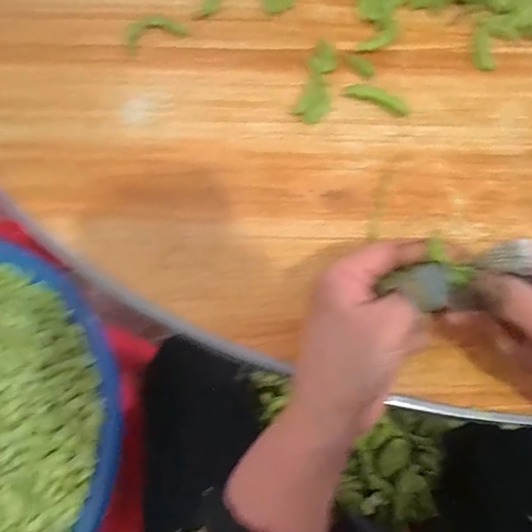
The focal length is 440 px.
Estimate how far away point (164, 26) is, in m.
0.400
